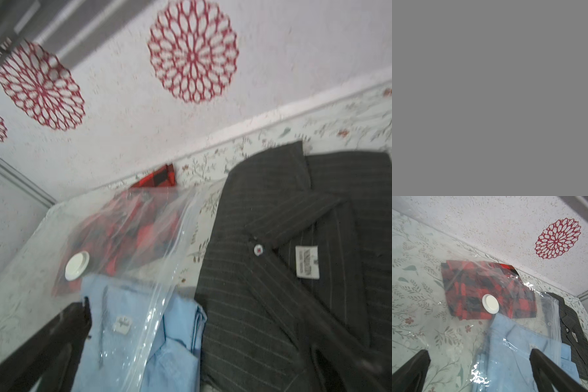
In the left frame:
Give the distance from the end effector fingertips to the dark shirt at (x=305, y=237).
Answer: Approximately 20.8 centimetres.
